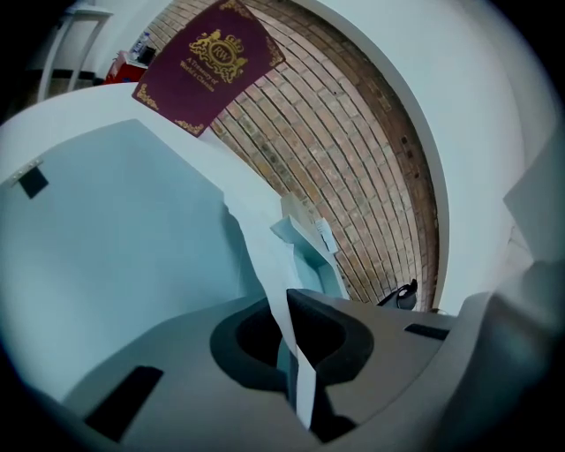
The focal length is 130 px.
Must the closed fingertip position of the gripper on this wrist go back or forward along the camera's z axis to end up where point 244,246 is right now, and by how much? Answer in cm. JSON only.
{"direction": "forward", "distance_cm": 6.0}

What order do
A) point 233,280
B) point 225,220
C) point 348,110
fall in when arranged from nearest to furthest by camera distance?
point 233,280 → point 225,220 → point 348,110

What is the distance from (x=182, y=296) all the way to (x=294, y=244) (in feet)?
0.735

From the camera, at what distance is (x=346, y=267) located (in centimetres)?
73.8

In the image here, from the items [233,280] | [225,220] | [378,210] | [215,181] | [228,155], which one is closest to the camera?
[233,280]

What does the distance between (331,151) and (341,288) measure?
52.0 cm

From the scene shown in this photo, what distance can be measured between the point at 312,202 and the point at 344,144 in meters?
0.297

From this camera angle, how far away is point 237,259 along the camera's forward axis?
15.4 centimetres

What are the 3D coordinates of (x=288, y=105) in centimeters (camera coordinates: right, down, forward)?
(2.0, -49.7, 44.5)

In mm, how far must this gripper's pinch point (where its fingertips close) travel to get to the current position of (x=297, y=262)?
180

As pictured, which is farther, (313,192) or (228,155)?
(313,192)

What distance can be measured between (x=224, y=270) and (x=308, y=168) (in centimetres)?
54.0

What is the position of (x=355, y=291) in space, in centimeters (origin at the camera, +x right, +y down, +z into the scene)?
(50.9, 47.8, 82.0)

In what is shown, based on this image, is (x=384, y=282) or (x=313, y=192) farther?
(x=384, y=282)

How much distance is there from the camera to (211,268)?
0.391 ft

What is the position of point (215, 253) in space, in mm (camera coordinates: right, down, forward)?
(-73, 32, 133)

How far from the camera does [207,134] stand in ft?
0.787

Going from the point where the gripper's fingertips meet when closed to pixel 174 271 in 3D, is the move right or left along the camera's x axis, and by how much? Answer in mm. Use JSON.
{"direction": "left", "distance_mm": 96}

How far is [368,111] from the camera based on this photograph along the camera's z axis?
0.409 meters

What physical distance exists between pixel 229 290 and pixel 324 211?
57.2 cm

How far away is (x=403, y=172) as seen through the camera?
487mm

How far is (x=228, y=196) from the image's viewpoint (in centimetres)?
20.1

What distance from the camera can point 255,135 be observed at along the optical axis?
511 millimetres

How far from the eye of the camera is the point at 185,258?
102 mm

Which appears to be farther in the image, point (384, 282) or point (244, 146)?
point (384, 282)

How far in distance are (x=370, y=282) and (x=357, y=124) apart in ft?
3.056

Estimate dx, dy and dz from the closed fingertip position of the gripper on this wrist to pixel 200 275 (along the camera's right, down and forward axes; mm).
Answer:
(-83, -6, -4)
